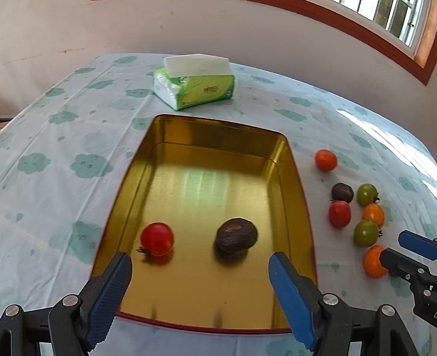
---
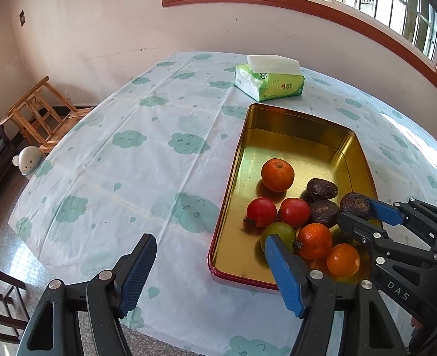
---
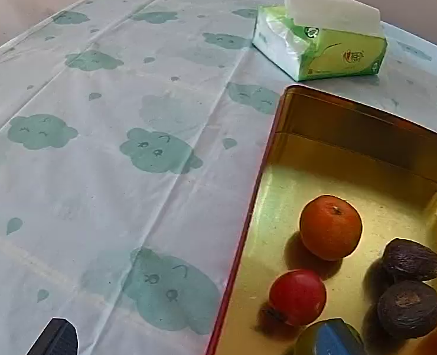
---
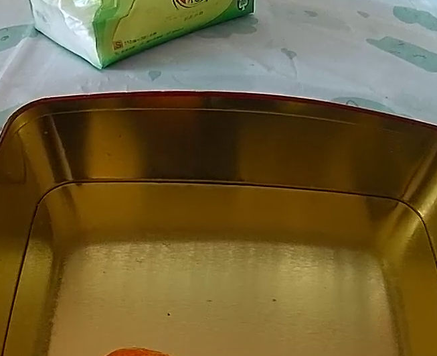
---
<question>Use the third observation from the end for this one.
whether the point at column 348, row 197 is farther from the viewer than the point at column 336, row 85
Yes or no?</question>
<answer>no</answer>
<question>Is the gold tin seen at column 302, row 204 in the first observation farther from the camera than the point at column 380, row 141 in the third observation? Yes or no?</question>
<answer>no</answer>
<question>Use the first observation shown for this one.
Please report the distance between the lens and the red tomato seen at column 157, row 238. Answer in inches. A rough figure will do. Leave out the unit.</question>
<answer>7</answer>
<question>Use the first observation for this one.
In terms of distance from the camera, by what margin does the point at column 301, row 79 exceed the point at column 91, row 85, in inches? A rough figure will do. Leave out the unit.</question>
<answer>15</answer>
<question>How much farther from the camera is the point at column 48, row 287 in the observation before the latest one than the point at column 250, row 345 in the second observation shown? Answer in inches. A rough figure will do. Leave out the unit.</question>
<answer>3</answer>
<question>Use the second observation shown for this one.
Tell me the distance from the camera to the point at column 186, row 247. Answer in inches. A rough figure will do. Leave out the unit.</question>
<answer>7</answer>
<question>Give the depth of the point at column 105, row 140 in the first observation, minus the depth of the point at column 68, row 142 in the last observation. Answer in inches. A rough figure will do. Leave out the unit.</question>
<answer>6</answer>
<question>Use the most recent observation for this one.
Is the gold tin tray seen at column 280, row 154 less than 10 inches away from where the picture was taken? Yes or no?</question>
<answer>yes</answer>
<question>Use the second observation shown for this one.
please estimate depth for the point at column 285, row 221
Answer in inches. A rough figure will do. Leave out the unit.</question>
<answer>7</answer>
